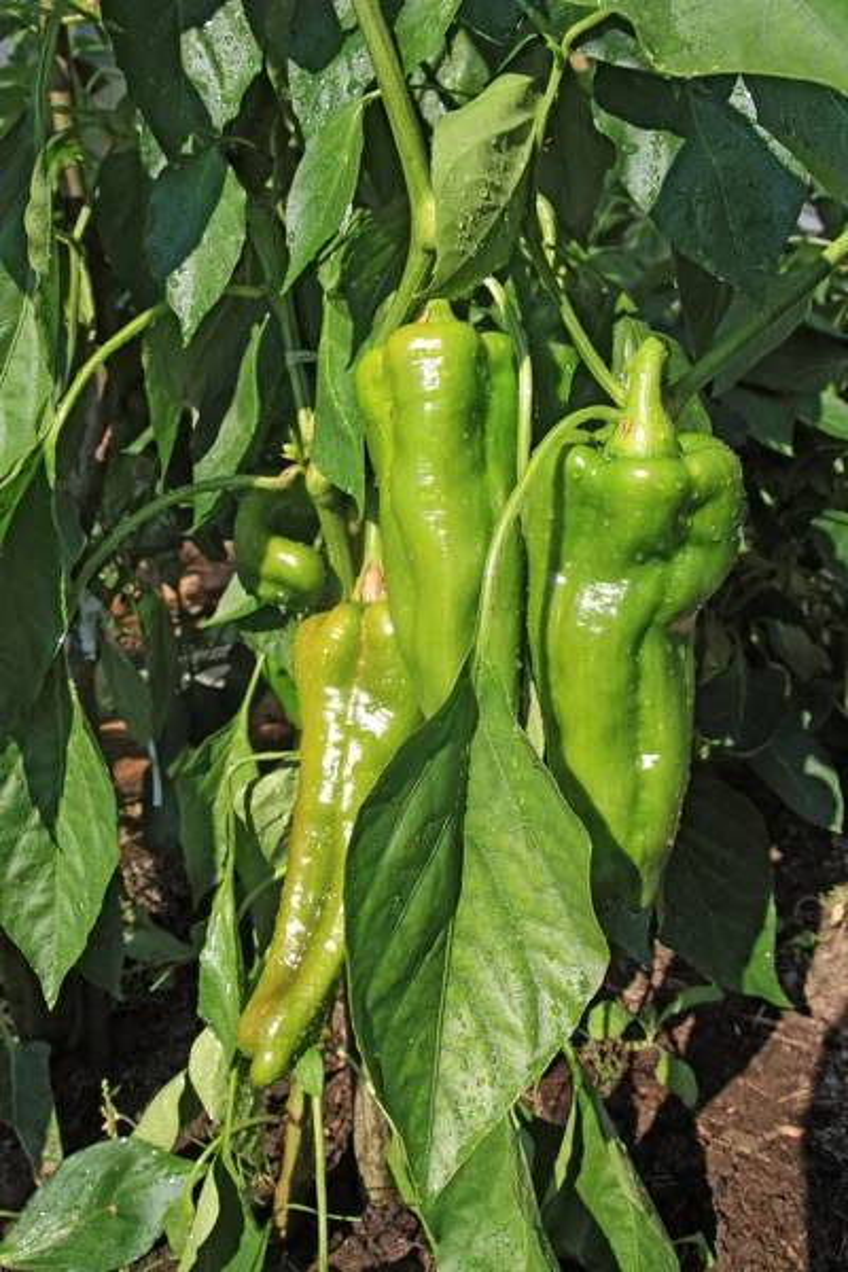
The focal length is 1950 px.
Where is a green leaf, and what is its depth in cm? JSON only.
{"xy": [465, 929], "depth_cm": 49.9}
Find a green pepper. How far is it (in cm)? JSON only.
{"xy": [626, 622], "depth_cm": 55.1}
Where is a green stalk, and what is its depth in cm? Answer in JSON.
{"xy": [304, 439], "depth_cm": 63.0}
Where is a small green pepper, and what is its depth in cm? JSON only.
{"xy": [274, 552], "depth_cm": 63.5}
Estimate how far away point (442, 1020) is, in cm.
49.2
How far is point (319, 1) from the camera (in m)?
0.553
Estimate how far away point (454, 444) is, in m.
0.543
